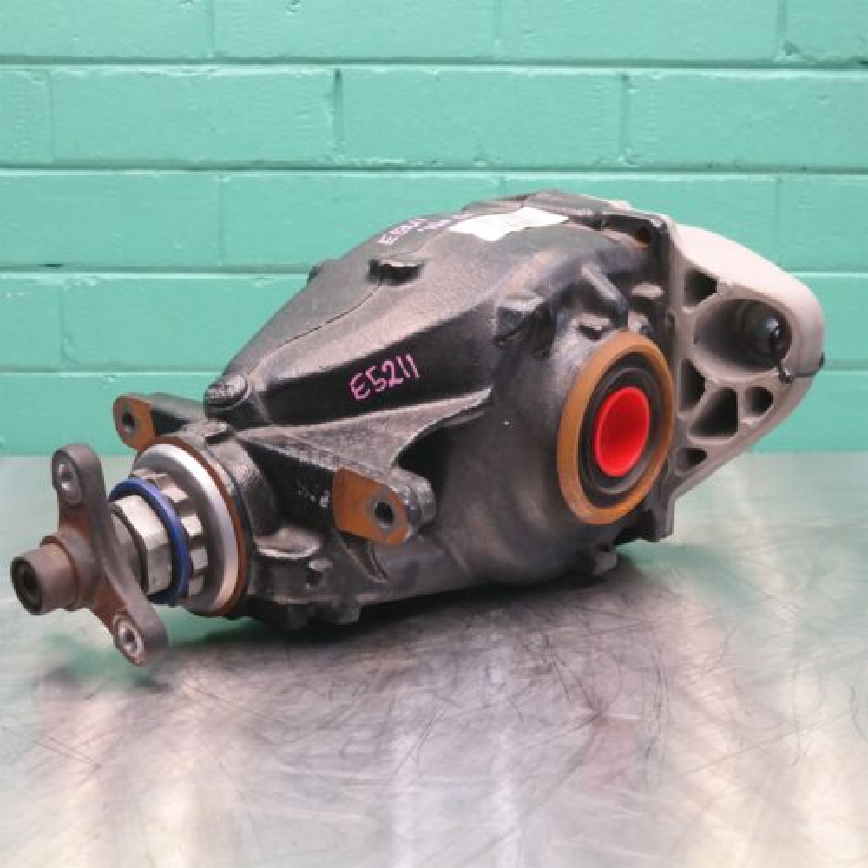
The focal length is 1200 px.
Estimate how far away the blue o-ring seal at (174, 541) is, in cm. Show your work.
Endpoints: (131, 475), (181, 600)
Actual span ≈ 7.0 cm
Span in the image = √((181 - 131)² + (600 - 475)²) = 135 px
Distance = focal length × actual span / span in the image = 1200 × 7.0 / 135 = 62.2 cm
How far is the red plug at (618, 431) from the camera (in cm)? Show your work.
Endpoints: (629, 385), (613, 478)
Actual span ≈ 5.5 cm
Span in the image = √((629 - 613)² + (478 - 385)²) = 94 px
Distance = focal length × actual span / span in the image = 1200 × 5.5 / 94 = 70.2 cm
